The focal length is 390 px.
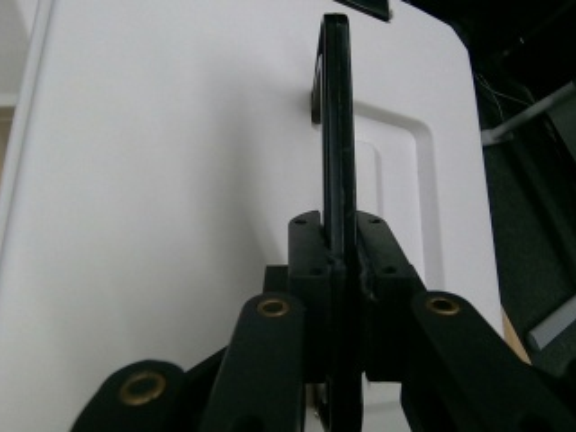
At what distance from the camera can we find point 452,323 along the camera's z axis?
0.216 ft

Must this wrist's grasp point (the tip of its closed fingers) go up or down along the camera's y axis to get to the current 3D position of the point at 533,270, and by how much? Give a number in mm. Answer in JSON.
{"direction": "down", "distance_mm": 201}

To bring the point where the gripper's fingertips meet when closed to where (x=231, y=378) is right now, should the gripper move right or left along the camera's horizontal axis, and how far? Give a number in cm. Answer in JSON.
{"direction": "left", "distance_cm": 2.1}

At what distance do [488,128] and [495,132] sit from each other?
7.3 centimetres

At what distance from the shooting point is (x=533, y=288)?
140.7 centimetres

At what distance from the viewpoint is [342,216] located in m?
0.092

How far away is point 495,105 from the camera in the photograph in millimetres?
1644

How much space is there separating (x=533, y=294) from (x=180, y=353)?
159.4 centimetres

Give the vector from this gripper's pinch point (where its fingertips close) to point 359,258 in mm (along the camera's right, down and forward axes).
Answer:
(4, 3, -22)

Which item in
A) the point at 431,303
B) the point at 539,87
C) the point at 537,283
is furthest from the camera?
the point at 539,87

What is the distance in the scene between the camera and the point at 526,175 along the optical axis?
1610 mm

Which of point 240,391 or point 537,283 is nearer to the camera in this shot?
point 240,391

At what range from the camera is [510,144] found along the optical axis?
1.629 meters

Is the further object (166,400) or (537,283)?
(537,283)

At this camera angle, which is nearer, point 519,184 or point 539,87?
point 519,184

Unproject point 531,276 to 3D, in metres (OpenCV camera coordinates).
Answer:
(0.913, 0.226, 1.425)

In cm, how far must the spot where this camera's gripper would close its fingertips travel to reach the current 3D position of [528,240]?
165.2

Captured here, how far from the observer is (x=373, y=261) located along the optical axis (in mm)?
82

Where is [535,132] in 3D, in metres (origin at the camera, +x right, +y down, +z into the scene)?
(1.138, -0.385, 1.748)

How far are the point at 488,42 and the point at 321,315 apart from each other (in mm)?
1916

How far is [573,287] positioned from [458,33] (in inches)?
46.59

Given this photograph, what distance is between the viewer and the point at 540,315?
137.6cm

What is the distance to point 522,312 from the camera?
4.405 feet

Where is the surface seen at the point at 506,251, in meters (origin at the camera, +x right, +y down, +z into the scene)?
(0.806, 0.129, 1.409)

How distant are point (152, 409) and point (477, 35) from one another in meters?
2.023

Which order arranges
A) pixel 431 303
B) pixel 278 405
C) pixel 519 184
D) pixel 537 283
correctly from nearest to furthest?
1. pixel 278 405
2. pixel 431 303
3. pixel 537 283
4. pixel 519 184
